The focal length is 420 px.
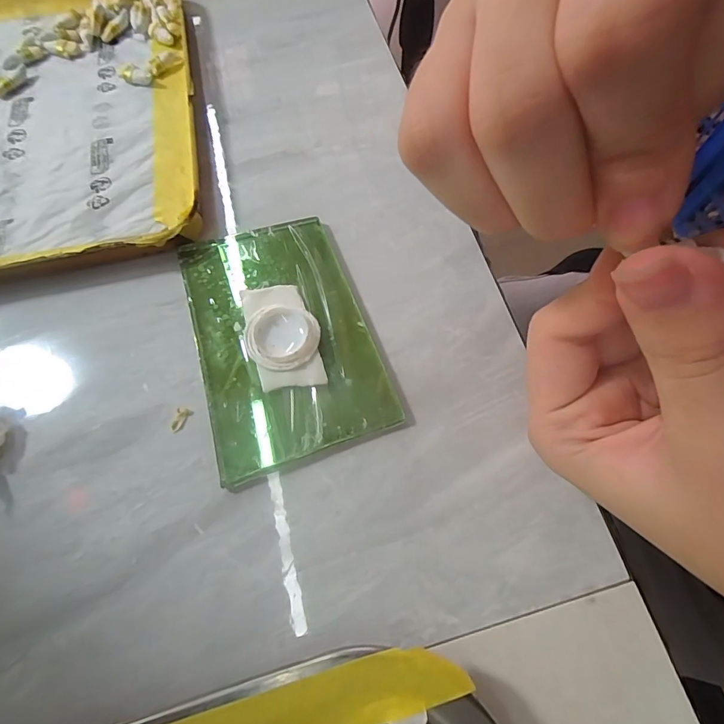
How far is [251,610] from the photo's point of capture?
0.136 meters

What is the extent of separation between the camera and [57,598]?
0.138m

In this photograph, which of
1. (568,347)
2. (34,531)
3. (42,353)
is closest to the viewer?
(568,347)

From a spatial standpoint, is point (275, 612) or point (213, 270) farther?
point (213, 270)

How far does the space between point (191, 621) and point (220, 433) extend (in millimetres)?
60

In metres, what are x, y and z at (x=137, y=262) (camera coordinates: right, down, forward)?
(-0.100, -0.044, 0.187)

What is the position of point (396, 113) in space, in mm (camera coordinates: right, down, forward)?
(18, -131, 217)

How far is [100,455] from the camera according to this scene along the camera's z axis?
0.155 meters

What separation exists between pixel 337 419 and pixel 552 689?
0.351ft

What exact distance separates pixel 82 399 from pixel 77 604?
0.071 m

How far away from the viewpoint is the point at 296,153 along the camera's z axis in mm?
211

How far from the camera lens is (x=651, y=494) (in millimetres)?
110

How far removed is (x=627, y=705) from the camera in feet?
0.424

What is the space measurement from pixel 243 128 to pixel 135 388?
0.478 ft

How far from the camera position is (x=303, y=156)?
210 millimetres

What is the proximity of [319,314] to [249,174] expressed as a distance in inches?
3.57

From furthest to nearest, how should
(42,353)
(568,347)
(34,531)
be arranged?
(42,353), (34,531), (568,347)

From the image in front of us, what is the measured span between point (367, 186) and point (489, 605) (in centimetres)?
18.2

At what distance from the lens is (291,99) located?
22.6cm

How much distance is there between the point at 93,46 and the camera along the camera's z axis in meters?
0.239

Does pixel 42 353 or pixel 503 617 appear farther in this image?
pixel 42 353

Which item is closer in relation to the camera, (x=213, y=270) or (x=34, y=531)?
(x=34, y=531)

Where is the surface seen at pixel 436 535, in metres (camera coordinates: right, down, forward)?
(0.026, 0.059, 0.144)
